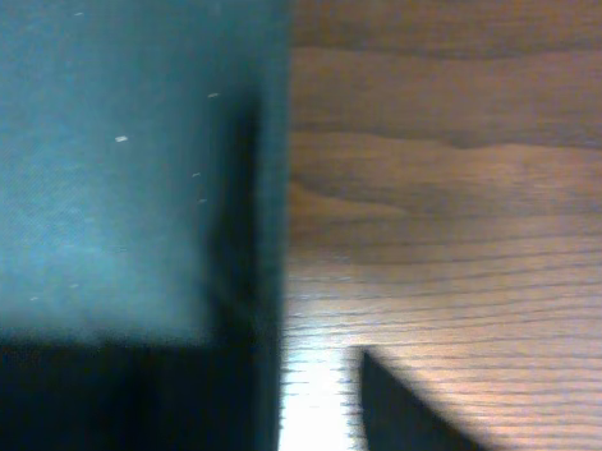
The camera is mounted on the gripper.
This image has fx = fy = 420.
Getting the TCP in line with the container seen at x=31, y=166 takes 0.068 meters to the left and 0.034 meters up.
The approach depth from the fingertips to the container seen at x=31, y=166 is about 0.055 meters.
